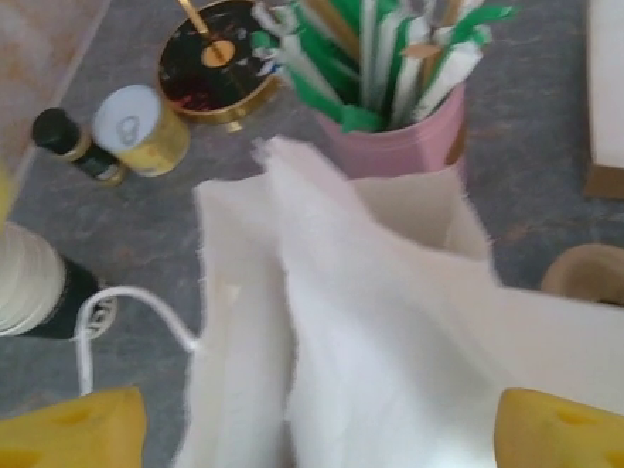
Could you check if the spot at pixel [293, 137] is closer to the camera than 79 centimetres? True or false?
True

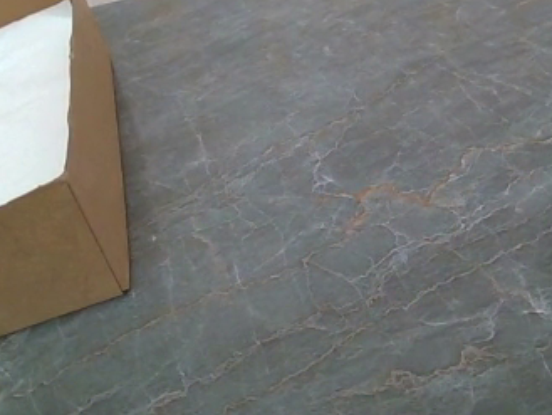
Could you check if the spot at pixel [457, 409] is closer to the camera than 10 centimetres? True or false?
False

